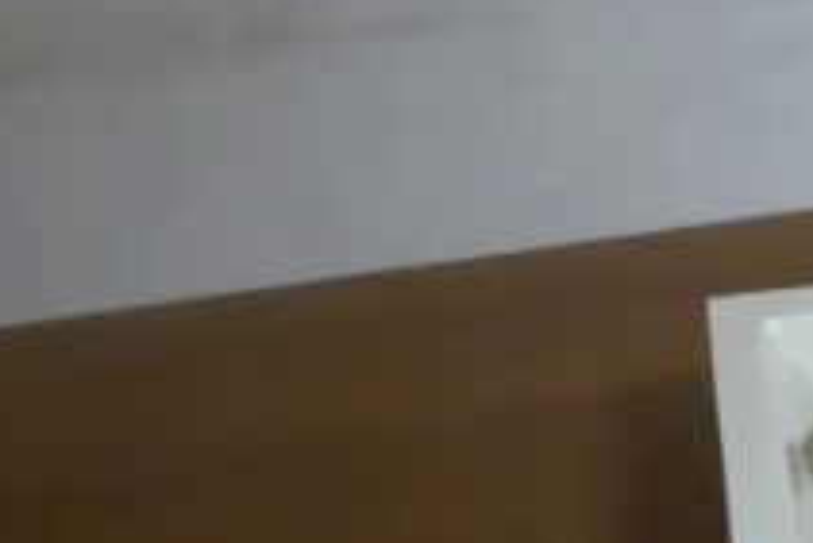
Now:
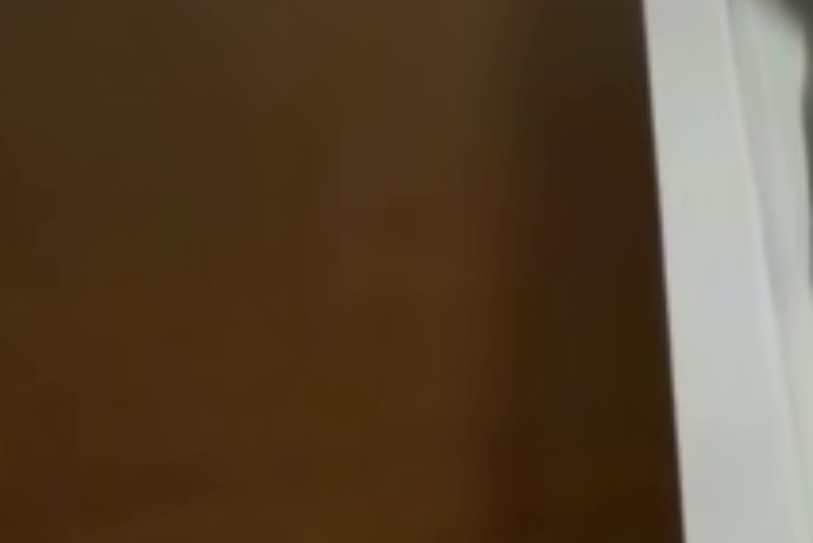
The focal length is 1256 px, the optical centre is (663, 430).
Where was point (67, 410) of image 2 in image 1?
out of view
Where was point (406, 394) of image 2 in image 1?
out of view
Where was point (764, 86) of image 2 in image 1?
out of view
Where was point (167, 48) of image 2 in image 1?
[328, 522]
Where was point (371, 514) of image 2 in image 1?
out of view
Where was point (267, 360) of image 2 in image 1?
out of view
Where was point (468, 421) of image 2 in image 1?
out of view
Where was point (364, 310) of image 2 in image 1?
out of view
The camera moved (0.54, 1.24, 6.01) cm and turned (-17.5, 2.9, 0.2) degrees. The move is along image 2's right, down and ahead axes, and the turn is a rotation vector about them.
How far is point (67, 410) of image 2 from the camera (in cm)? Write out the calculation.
In image 1: out of view, so can't triangulate
Estimated depth ≈ 28.0 cm
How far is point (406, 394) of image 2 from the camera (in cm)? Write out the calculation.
In image 1: out of view, so can't triangulate
Estimated depth ≈ 27.1 cm
